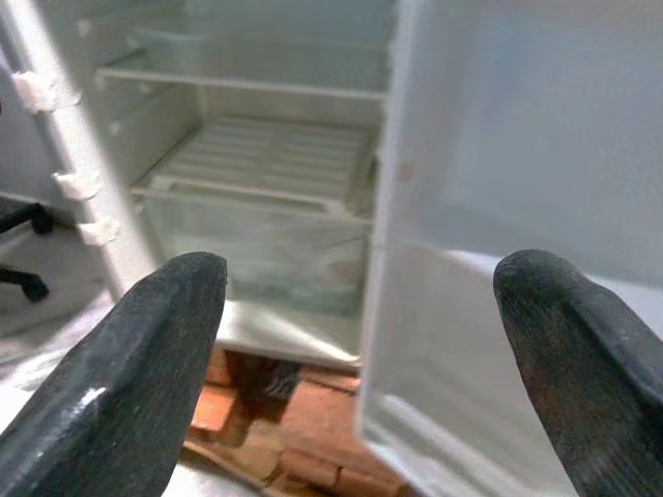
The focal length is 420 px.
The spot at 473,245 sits 0.321 m from the camera.
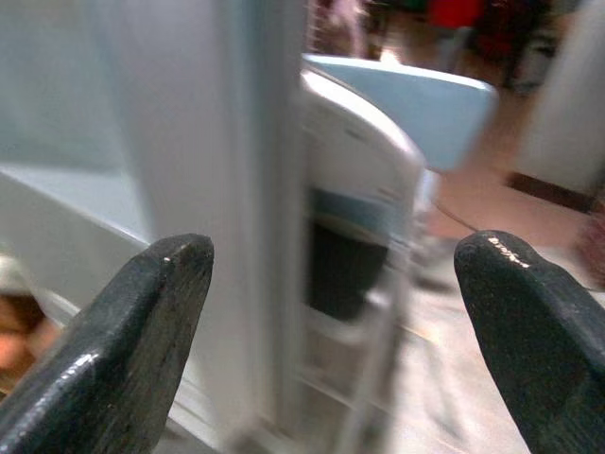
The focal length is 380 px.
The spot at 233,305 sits 0.347 m from the camera.
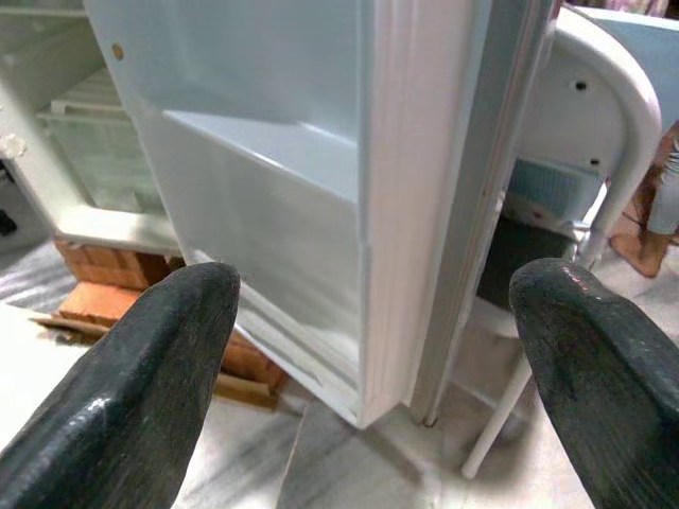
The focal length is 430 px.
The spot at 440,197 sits 0.308 m from the camera.
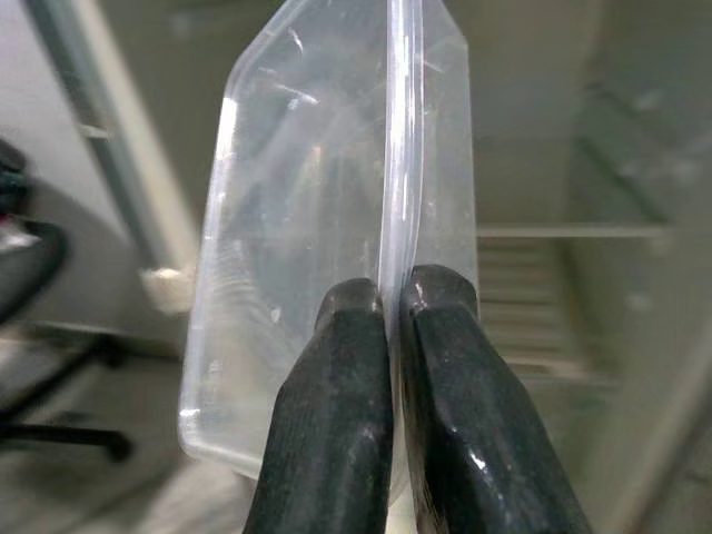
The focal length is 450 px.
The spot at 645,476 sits 0.423 m from the camera.
